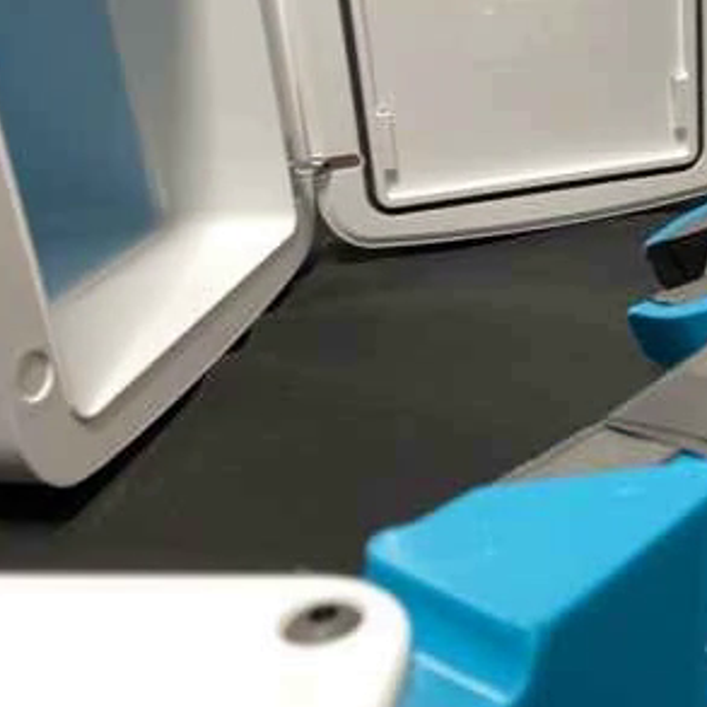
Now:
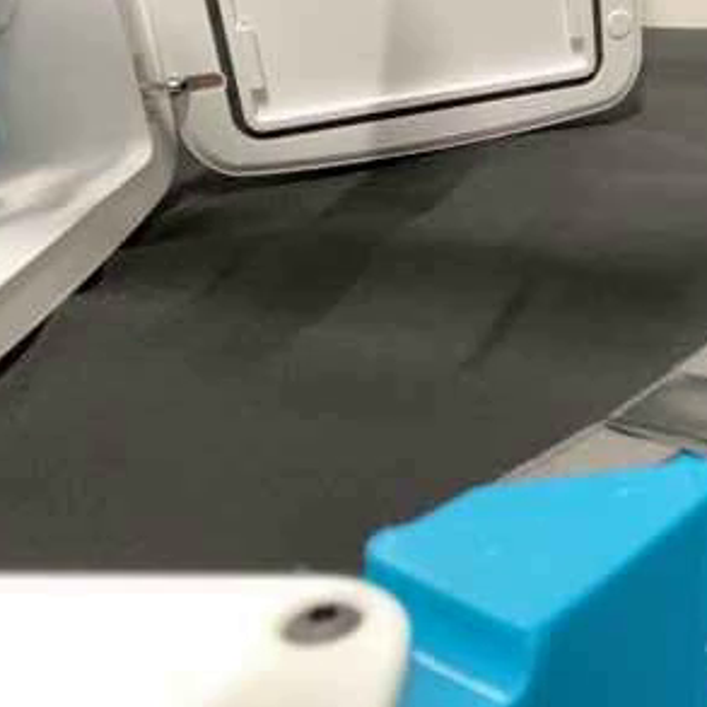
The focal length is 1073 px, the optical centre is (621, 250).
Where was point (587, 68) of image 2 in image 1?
[688, 156]
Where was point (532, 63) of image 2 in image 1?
[637, 151]
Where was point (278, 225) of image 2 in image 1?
[405, 293]
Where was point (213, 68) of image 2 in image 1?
[353, 150]
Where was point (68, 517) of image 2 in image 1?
[232, 550]
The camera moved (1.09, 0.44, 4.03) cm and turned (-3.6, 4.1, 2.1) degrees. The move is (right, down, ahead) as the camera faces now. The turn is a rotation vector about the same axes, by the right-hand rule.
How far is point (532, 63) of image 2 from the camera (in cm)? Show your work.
Match in image 1: (637, 151)
Lens distortion: small
Without the rotation = (637, 151) rotated by (3.6, -4.1, -2.1) degrees = (555, 83)
Shift in x = 555 - 532 = 23 px
Pixels from centre = 555 - 621 = -66 px
Depth = (focal length * move right - pixels from centre * move ahead) / shift = (1073 * 1.09 - (-66) * 4.03) / 23 = (1169.57 - (-265.98)) / 23 = 1435.55 / 23 = 62.4 cm
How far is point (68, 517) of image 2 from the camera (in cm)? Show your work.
Match in image 1: (232, 550)
Lens distortion: too large to triangulate
Depth ~ 34.0 cm
